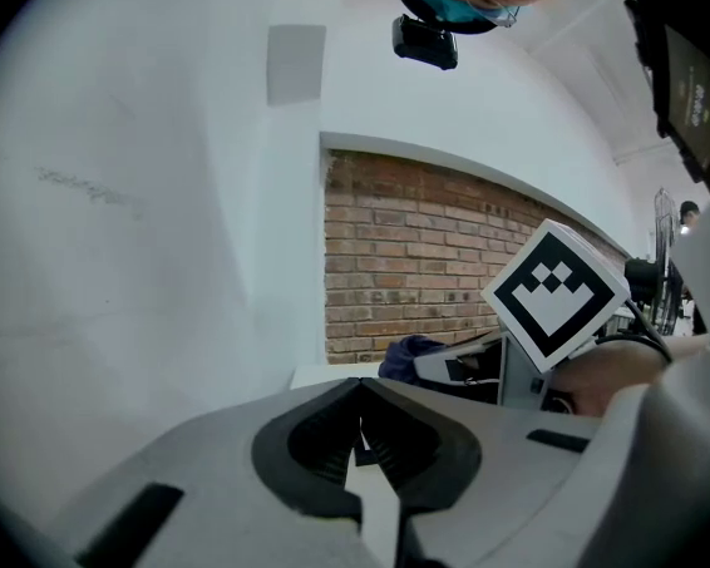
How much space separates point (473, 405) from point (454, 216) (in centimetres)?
82.8

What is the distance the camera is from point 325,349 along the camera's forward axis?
677 millimetres

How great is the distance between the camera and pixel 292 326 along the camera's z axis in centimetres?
45.6

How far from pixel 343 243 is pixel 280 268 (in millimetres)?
284

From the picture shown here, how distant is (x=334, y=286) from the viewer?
668mm

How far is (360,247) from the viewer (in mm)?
674

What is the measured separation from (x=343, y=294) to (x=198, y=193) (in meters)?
0.522

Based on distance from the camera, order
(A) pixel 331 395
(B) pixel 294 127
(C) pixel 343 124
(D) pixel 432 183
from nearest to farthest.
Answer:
1. (A) pixel 331 395
2. (B) pixel 294 127
3. (C) pixel 343 124
4. (D) pixel 432 183

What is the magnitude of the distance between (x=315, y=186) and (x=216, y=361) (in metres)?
0.474

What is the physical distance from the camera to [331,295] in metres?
0.669

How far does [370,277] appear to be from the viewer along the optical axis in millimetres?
686

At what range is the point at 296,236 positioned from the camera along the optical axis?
441 mm

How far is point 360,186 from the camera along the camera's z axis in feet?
2.162

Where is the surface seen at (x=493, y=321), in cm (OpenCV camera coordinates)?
(67.6, 18.2, 78.7)

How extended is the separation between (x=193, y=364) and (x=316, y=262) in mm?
459

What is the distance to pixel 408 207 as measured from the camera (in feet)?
2.266

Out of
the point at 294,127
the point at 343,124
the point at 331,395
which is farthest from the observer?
the point at 343,124

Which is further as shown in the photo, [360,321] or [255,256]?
[360,321]

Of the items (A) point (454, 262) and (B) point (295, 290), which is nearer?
(B) point (295, 290)

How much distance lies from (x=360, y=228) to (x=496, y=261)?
0.662m

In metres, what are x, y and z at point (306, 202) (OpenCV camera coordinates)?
(-0.119, -0.202, 0.438)

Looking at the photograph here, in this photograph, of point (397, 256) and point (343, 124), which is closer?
point (343, 124)

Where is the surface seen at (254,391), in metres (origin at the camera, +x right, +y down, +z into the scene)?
(-0.260, 0.276, 0.411)
